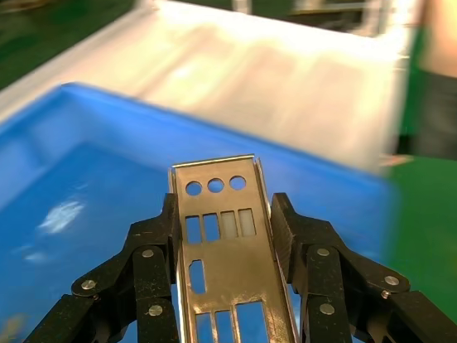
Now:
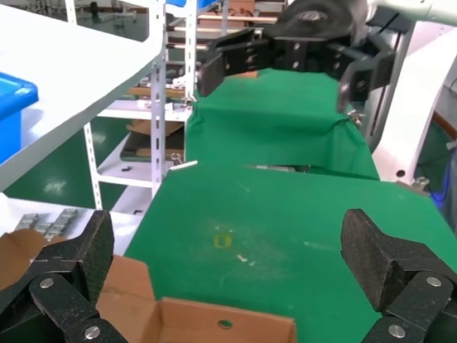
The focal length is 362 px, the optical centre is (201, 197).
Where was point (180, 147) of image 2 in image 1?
hidden
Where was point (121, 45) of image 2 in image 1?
[353, 50]
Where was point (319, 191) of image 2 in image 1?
out of view
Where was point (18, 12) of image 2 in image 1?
[233, 16]
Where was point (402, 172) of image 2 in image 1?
out of view
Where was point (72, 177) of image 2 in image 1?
hidden
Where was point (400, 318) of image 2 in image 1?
on the gripper
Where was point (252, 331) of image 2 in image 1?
out of view
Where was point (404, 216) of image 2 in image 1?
out of view
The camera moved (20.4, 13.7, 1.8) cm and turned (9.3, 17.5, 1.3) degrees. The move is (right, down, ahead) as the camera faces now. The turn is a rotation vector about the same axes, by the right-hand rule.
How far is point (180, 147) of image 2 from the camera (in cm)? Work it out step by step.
Same point in image 1: hidden, so can't triangulate
Estimated depth ~ 161.1 cm
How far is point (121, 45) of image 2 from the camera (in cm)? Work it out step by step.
Same point in image 1: (353, 50)
Lens distortion: small
Corrected for the turn = (353, 50) rotated by (-9.3, -17.5, -1.3) degrees = (228, 121)
Parallax in x = 228 - 121 = 107 px
Pixels from centre = 228 - 201 = 27 px
Depth = (focal length * move right - pixels from centre * move ahead) / parallax = (362 * 20.4 - 27 * 1.8) / 107 = (7384.8 - 48.6) / 107 = 7336.2 / 107 = 68.6 cm
